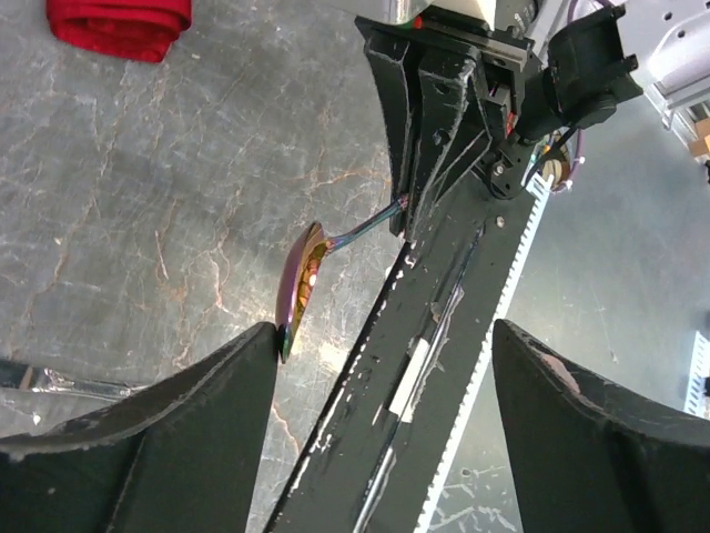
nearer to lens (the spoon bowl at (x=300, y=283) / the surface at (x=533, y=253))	spoon bowl at (x=300, y=283)
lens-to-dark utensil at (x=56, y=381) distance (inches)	12
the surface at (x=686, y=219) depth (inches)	27
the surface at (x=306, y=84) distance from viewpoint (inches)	16
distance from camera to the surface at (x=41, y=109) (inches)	13
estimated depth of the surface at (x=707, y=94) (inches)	27
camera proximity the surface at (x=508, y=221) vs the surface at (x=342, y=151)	surface at (x=342, y=151)
